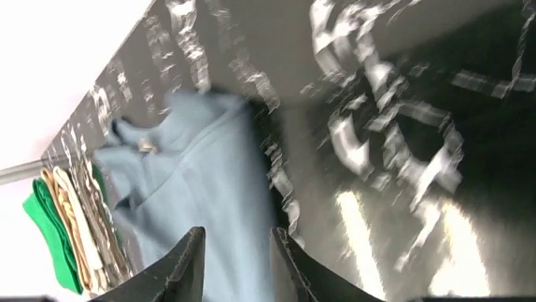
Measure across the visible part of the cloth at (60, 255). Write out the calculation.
Physical span ≈ 19.7 cm
Edges: (31, 193), (78, 292)
Span in the image = √((78 − 31)² + (292 − 193)²) = 110 px
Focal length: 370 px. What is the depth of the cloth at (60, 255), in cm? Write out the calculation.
Distance = focal length × physical span / span in the image = 370 × 19.7 / 110 = 66.3 cm
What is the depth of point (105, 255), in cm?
60.6
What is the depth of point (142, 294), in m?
0.082
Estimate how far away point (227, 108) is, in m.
0.224
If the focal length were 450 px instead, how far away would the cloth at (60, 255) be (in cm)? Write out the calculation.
Distance = focal length × physical span / span in the image = 450 × 19.7 / 110 = 80.6 cm
